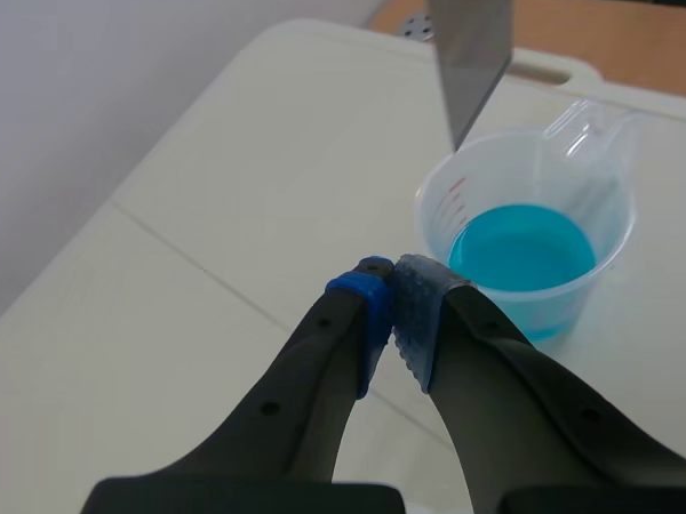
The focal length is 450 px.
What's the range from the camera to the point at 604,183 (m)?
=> That's 0.213 m.
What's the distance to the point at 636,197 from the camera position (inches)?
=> It's roughly 10.6 in from the lens.
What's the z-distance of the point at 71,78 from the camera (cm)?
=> Estimated at 48.7 cm.
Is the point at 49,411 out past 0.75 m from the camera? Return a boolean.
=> false
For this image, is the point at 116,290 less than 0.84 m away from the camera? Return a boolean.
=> true
